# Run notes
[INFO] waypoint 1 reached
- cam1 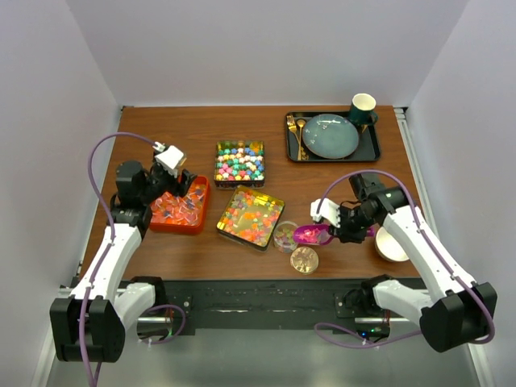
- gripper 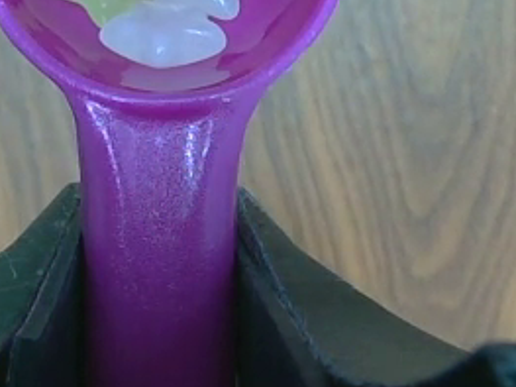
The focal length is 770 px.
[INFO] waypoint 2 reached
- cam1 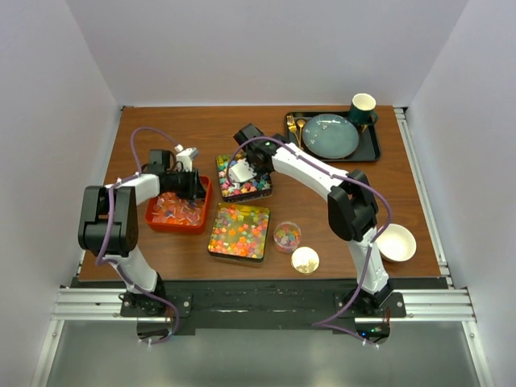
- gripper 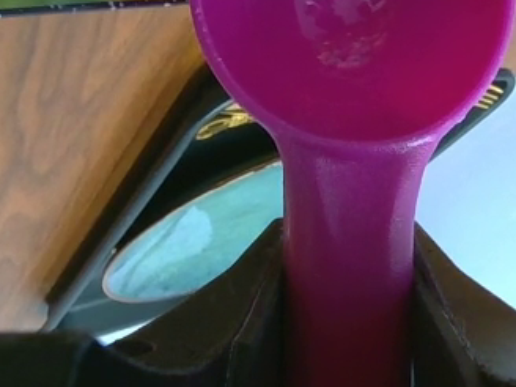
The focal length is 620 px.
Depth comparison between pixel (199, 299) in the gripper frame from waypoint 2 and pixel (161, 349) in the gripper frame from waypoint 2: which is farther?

pixel (199, 299) in the gripper frame from waypoint 2

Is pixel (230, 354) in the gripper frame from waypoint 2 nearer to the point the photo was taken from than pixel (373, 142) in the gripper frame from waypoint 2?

yes

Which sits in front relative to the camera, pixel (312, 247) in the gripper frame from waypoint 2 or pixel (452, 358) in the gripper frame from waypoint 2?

pixel (452, 358) in the gripper frame from waypoint 2

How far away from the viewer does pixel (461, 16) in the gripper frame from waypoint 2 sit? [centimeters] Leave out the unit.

9.8

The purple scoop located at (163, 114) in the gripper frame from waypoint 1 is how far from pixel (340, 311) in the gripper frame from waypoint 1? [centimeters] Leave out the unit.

3.5

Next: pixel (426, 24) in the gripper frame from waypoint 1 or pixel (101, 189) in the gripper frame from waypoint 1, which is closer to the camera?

pixel (101, 189) in the gripper frame from waypoint 1

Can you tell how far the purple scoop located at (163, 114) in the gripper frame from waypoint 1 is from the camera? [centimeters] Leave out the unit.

10.3

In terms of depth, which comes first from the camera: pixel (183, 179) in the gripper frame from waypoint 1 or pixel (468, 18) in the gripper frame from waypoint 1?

pixel (183, 179) in the gripper frame from waypoint 1

